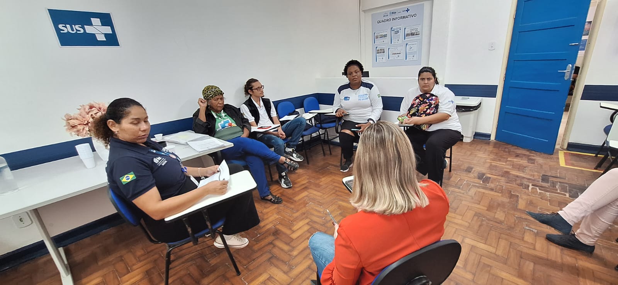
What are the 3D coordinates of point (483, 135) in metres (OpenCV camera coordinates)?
(2.89, -0.11, 4.07)

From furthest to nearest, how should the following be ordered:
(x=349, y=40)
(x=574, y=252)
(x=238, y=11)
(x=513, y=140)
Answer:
(x=349, y=40) > (x=513, y=140) > (x=238, y=11) > (x=574, y=252)

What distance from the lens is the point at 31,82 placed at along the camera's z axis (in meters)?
1.95

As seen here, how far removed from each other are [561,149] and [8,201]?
226 inches

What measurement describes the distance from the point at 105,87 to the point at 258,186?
1.71 meters

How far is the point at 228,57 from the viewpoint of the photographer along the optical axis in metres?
3.06

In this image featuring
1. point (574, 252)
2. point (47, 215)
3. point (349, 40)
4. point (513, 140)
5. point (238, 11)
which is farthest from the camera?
point (349, 40)

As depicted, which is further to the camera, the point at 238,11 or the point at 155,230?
the point at 238,11

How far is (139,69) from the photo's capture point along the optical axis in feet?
7.97

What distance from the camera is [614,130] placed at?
234 centimetres

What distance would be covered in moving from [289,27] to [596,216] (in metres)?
3.71

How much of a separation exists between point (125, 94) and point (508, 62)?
4.89 metres

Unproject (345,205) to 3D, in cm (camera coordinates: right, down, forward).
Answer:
(38, 65, 253)

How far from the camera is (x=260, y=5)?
326 cm

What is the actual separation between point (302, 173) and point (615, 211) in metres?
2.71

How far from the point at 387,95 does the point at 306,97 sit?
4.23 feet

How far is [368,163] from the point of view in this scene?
94 centimetres

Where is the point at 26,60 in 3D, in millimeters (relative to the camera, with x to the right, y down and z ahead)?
(-2201, -636, 1917)

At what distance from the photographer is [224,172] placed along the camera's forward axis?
1575 mm

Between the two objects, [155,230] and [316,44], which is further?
[316,44]

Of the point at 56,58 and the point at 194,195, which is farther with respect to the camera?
the point at 56,58

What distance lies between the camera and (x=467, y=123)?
388 centimetres

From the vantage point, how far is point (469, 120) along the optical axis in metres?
3.85
